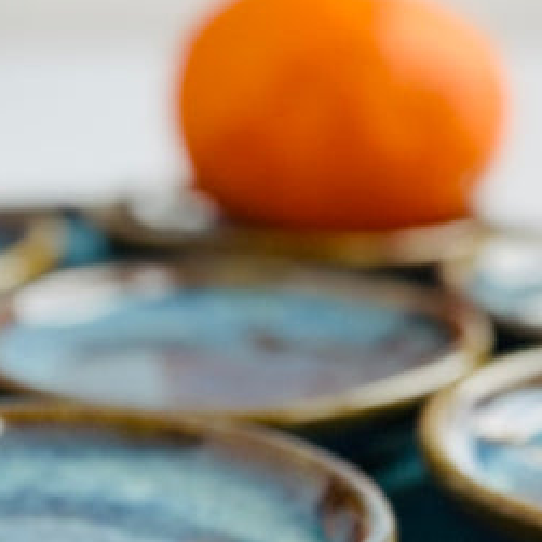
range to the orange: 57.3 centimeters
